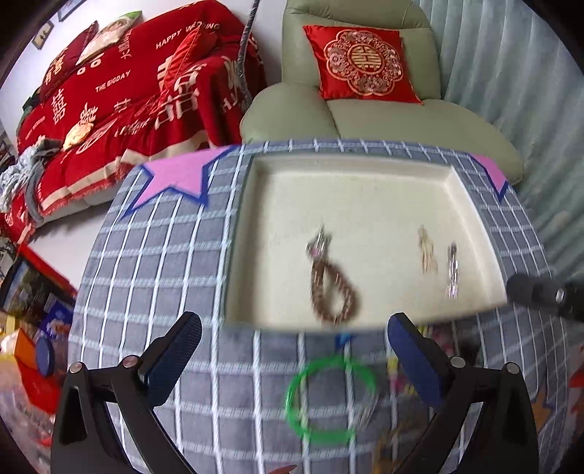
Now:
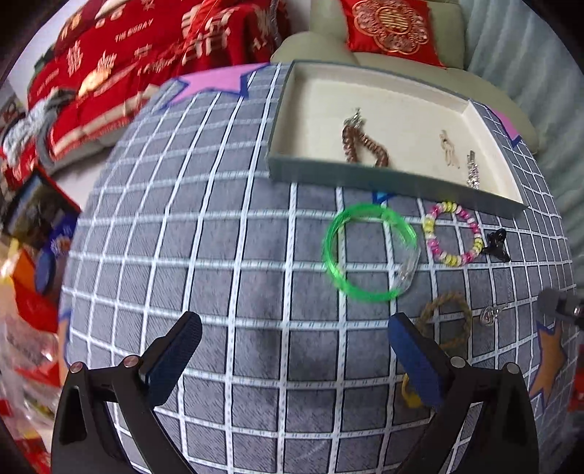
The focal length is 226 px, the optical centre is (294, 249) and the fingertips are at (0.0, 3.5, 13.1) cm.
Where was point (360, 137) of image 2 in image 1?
[325, 268]
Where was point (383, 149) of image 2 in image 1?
[349, 288]
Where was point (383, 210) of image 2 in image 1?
[345, 360]
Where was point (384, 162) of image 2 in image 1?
[351, 307]
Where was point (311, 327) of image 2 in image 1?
[280, 459]
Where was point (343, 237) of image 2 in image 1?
[305, 389]
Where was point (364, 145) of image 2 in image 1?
[329, 276]
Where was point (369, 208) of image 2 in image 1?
[332, 361]
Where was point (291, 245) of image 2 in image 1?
[258, 397]
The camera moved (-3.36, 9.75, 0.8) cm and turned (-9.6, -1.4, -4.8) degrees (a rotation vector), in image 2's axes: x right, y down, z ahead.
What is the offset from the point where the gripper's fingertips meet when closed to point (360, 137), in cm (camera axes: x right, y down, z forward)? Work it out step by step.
Same point in image 1: (325, 268)
Lens distortion: too large to triangulate
Depth by eye ≈ 19.8 cm
Right of the camera ≈ 6.6 cm
Down from the camera ≈ -11.2 cm
Offset = (right, down, depth) − fingertips = (6.6, -11.2, 19.8) − (0.0, 3.5, 13.1) = (6.6, -14.7, 6.7) cm
Would the fingertips close on that exact spot? no
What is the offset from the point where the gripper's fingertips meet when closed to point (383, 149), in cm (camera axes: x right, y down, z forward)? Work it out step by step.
Same point in image 1: (349, 288)
Lens distortion: too large to triangulate
Depth by eye ≈ 18.4 cm
Right of the camera ≈ 8.3 cm
Down from the camera ≈ -9.3 cm
Offset = (right, down, depth) − fingertips = (8.3, -9.3, 18.4) − (0.0, 3.5, 13.1) = (8.3, -12.8, 5.3) cm
Would the fingertips close on that exact spot? no
